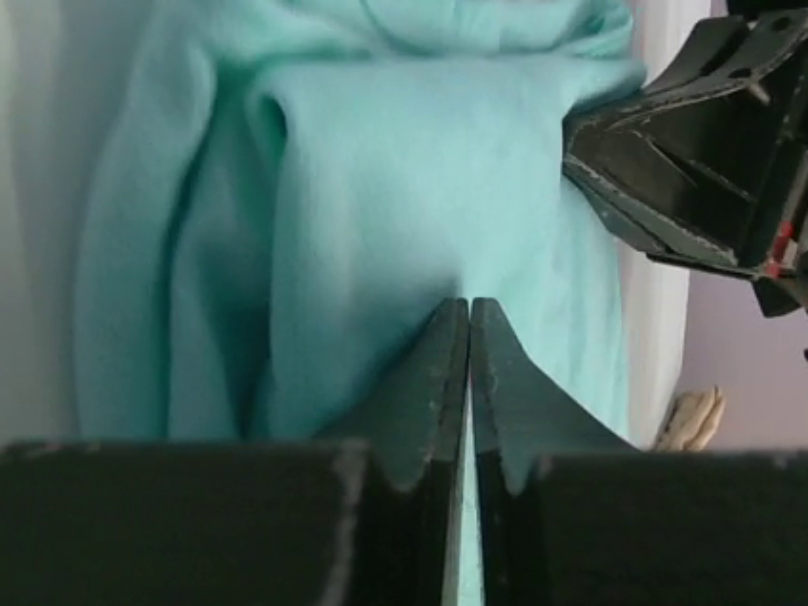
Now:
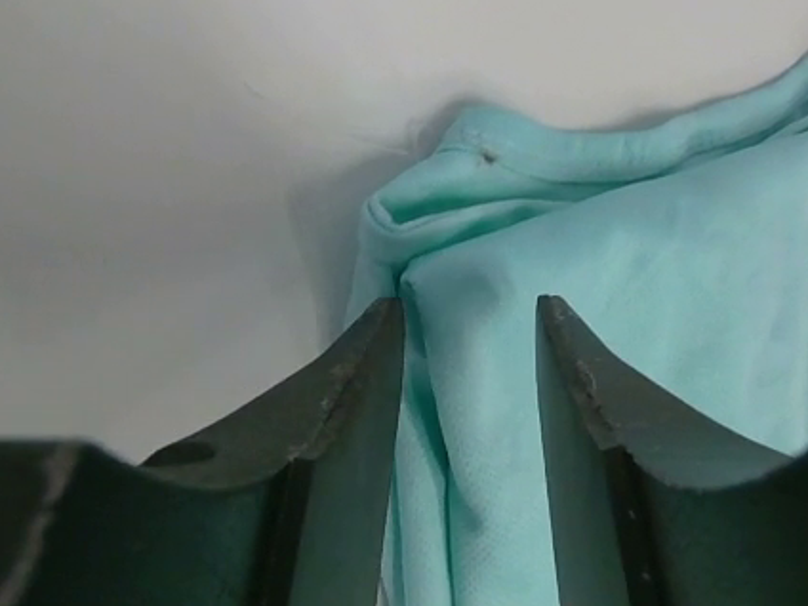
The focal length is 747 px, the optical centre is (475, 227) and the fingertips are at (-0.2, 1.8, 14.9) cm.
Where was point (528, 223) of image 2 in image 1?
[386, 67]
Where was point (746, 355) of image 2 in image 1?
[540, 281]
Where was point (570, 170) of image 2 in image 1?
[400, 19]
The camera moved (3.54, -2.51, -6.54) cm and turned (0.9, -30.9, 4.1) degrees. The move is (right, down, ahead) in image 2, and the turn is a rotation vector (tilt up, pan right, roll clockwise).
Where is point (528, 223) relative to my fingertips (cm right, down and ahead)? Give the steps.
Match in image 1: (386, 67)
Lens distortion: small
With the camera's turn undone = (386, 67) rotated by (-0.9, 30.9, -4.1) degrees = (796, 59)
Parallax in x = 796 − 528 = 268 px
Pixels from centre = 796 − 475 = 321 px
Depth = (focal length × move right − pixels from centre × move ahead) ÷ parallax = (747 × 3.54 − 321 × (-6.54)) ÷ 268 = (2644.38 − (-2099.34)) ÷ 268 = 4743.72 ÷ 268 = 17.7 cm
Right of the camera = (x − centre x) × depth ÷ focal length = (528 − 475) × 17.7 ÷ 747 = 1.3 cm
Down from the camera = (y − centre y) × depth ÷ focal length = (223 − 227) × 17.7 ÷ 747 = -0.1 cm
From the fingertips = (right, down, depth) − fingertips = (1.3, -0.1, 17.7) − (-0.2, 1.8, 14.9) = (1.5, -1.9, 2.8) cm
Between the fingers? no
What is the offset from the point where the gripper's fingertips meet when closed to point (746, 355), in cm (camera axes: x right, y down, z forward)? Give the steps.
Match in image 1: (540, 281)
Lens distortion: small
With the camera's turn undone = (540, 281) rotated by (-0.9, 30.9, -4.1) degrees = (1021, 284)
Parallax in x = 1021 − 746 = 275 px
Pixels from centre = 1021 − 475 = 546 px
Depth = (focal length × move right − pixels from centre × move ahead) ÷ parallax = (747 × 3.54 − 546 × (-6.54)) ÷ 275 = (2644.38 − (-3570.84)) ÷ 275 = 6215.22 ÷ 275 = 22.6 cm
Right of the camera = (x − centre x) × depth ÷ focal length = (746 − 475) × 22.6 ÷ 747 = 8.2 cm
Down from the camera = (y − centre y) × depth ÷ focal length = (355 − 227) × 22.6 ÷ 747 = 3.9 cm
From the fingertips = (right, down, depth) − fingertips = (8.2, 3.9, 22.6) − (-0.2, 1.8, 14.9) = (8.4, 2.1, 7.7) cm
Between the fingers? no
